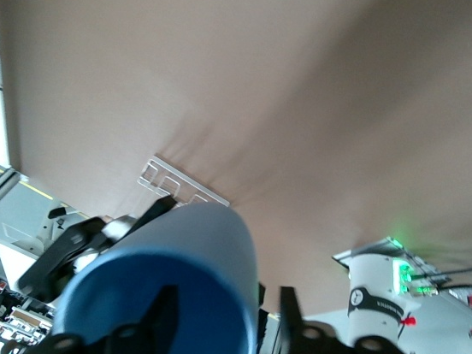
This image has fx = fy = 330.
in-plane offset from the gripper axis to the cup located at <208, 250> = left by 0.8 centimeters, up by 3.4 centimeters
depth at the cup located at <208, 250> = 13.9 centimeters
